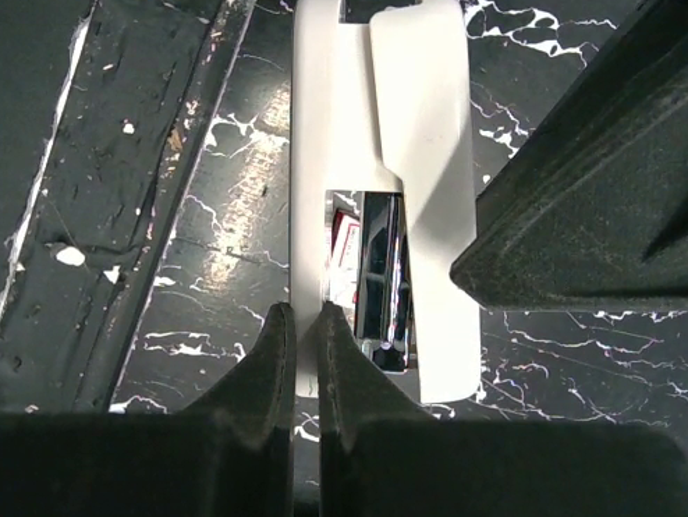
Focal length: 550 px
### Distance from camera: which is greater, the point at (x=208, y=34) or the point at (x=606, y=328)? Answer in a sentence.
Of the point at (x=208, y=34) and the point at (x=606, y=328), the one sitting further away is the point at (x=606, y=328).

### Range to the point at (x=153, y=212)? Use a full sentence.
The distance between the camera and the point at (x=153, y=212) comes out to 346 mm.

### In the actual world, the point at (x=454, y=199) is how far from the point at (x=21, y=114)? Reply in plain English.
Straight-line distance, the point at (x=454, y=199) to the point at (x=21, y=114): 283 mm.

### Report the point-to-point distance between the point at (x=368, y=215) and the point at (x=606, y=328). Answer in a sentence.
The straight-line distance between the point at (x=368, y=215) and the point at (x=606, y=328) is 420 mm.

